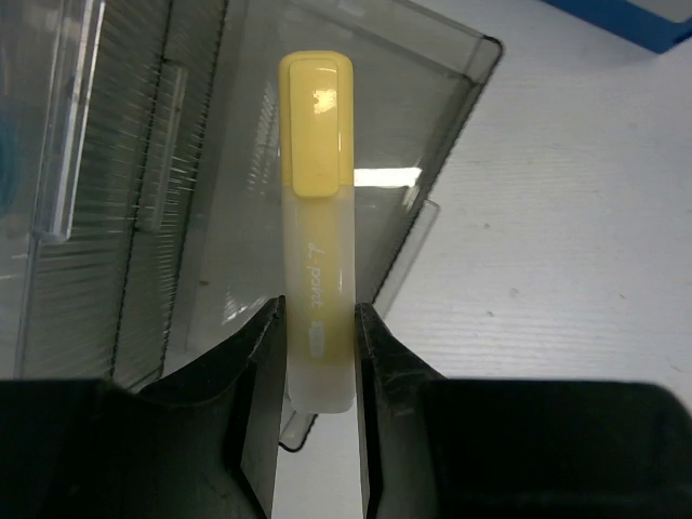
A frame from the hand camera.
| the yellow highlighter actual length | 11.8 cm |
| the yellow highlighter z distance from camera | 13.9 cm |
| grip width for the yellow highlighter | 2.4 cm |
